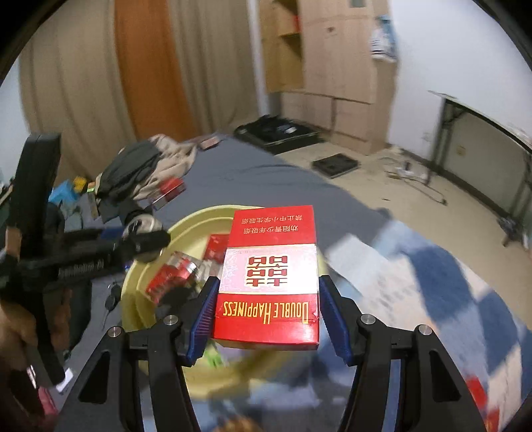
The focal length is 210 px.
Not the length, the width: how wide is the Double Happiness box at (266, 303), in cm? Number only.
5.5

